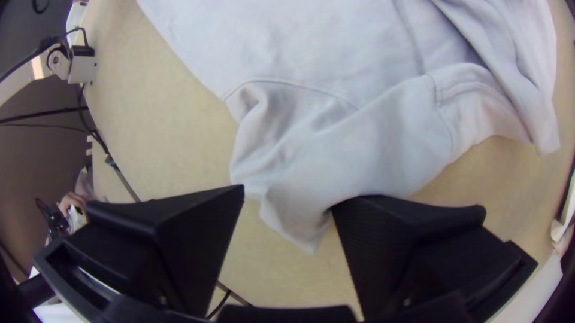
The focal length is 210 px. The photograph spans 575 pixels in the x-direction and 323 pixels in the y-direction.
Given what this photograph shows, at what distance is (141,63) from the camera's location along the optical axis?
0.639ft

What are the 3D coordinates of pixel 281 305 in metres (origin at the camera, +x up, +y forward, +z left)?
(-0.212, 0.194, 0.008)

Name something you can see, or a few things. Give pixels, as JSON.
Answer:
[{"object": "sleeve cloth", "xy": [359, 155]}]

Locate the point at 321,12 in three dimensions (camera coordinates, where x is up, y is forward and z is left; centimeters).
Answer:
(9.3, 13.2, -2.5)

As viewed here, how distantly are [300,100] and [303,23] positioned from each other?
6.1cm

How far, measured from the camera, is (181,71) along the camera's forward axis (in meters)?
0.176

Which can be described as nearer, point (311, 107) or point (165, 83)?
point (311, 107)

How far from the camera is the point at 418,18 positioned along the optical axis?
110 mm

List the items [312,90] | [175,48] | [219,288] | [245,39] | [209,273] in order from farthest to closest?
[219,288] → [175,48] → [245,39] → [312,90] → [209,273]

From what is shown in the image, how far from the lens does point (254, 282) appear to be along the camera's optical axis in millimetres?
196

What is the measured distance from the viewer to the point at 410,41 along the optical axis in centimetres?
11.6

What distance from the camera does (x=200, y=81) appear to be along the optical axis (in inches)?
6.72

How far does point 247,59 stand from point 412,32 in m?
0.130

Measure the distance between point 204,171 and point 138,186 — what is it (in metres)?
0.150

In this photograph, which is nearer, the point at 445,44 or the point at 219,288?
the point at 445,44

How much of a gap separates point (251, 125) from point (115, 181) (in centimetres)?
31.7

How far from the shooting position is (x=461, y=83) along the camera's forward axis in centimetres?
8.9

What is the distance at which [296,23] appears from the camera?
13.8 centimetres
